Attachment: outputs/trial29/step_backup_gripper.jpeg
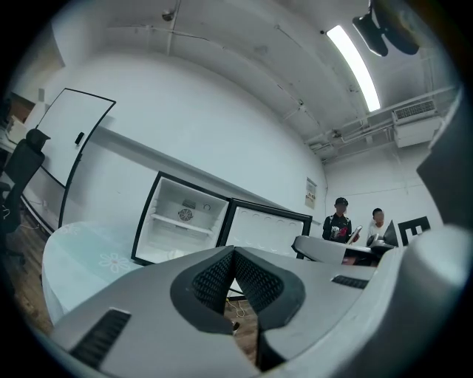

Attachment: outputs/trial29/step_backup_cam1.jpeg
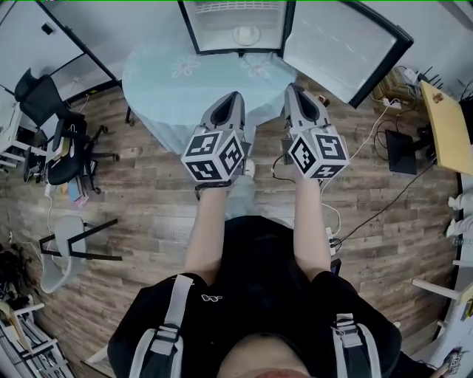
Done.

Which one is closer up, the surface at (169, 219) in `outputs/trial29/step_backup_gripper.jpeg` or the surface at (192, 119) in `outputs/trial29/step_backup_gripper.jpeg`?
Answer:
It's the surface at (169, 219) in `outputs/trial29/step_backup_gripper.jpeg`.
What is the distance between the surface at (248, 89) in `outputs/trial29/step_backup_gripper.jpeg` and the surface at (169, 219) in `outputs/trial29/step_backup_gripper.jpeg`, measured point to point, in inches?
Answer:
roughly 82.5 inches
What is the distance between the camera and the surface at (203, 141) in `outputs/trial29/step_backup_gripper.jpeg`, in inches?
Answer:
I'd say 42.3 inches.
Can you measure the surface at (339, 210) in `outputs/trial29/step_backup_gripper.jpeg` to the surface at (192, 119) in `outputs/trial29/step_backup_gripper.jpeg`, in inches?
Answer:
Looks like 88.9 inches.
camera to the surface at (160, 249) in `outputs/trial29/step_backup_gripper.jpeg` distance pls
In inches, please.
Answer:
Roughly 21.6 inches.
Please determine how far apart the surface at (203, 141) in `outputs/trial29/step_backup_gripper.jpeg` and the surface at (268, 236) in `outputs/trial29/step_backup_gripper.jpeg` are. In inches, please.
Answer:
Approximately 41.2 inches.
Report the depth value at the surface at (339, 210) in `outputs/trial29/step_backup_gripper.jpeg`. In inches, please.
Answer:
The camera is 50.3 inches from the surface at (339, 210) in `outputs/trial29/step_backup_gripper.jpeg`.
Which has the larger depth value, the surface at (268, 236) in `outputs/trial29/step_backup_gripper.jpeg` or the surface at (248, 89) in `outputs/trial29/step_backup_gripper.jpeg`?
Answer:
The farther one is the surface at (248, 89) in `outputs/trial29/step_backup_gripper.jpeg`.
